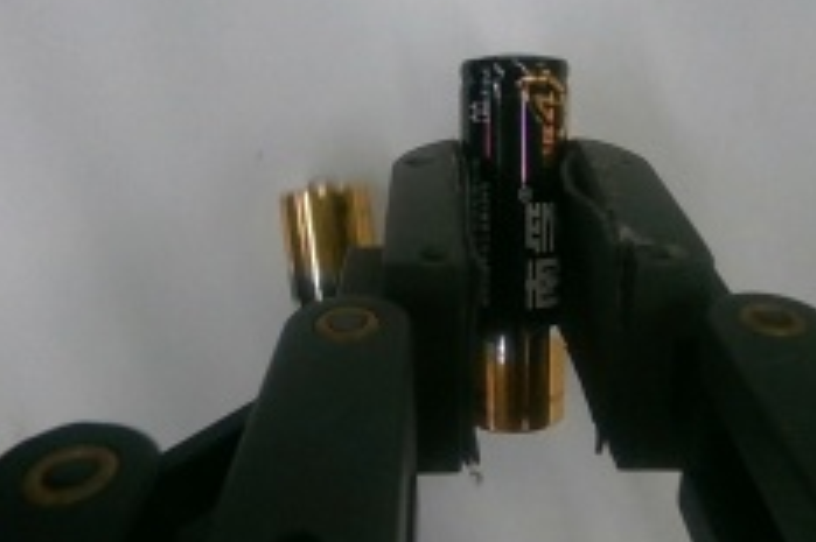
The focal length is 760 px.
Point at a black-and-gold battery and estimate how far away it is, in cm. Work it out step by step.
Pixel: (513, 92)
Opposite edges: (513, 57), (513, 431)
Size in the image = 431 − 57 = 374 px
Actual size ≈ 4.8 cm
Depth = focal length × actual size ÷ size in the image = 760 × 4.8 ÷ 374 = 9.8 cm
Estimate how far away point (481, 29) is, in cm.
12.6
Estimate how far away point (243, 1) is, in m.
0.129
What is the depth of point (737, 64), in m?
0.123
